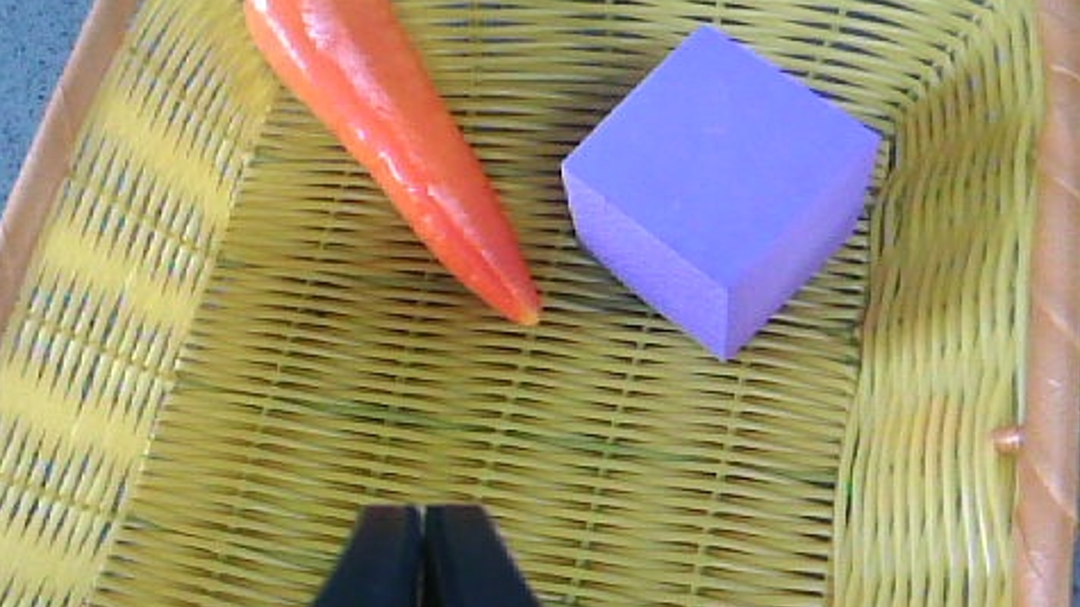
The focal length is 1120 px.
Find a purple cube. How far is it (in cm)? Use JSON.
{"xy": [717, 187], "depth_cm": 29.9}
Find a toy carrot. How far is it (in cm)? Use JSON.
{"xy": [324, 23], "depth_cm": 34.3}
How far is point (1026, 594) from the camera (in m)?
0.256
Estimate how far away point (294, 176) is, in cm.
39.4
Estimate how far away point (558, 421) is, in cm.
34.9
